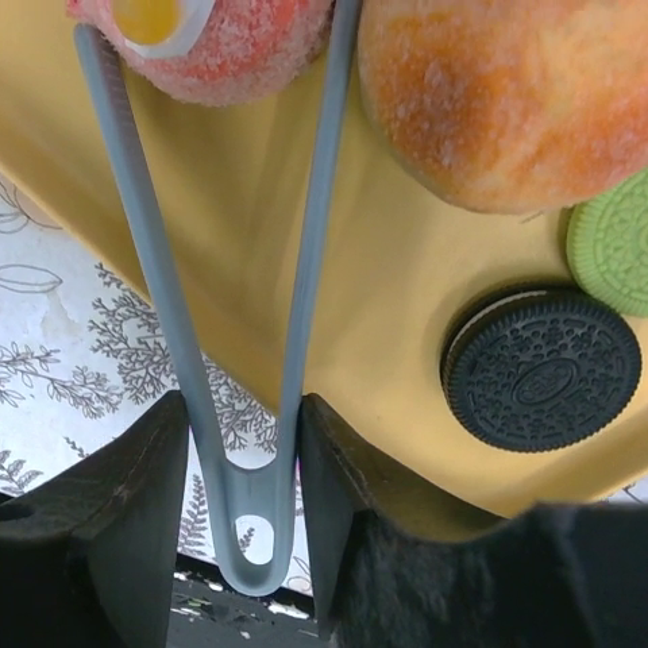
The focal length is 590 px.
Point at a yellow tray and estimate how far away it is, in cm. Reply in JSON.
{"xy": [19, 108], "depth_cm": 14.0}
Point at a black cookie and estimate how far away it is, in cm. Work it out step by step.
Pixel: (542, 367)
Endpoints: (463, 426), (618, 316)
Apparent span = √((618 - 463)² + (426 - 316)²) = 190 px
Physical span ≈ 4.5 cm
Depth = focal length × physical span / apparent span = 590 × 4.5 / 190 = 14.0 cm
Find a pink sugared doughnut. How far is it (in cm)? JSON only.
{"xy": [235, 54], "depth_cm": 9.9}
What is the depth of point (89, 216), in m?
0.14
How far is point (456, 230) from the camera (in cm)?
14.2
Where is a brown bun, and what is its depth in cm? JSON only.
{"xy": [546, 81], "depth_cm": 9.4}
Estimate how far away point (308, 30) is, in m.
0.10
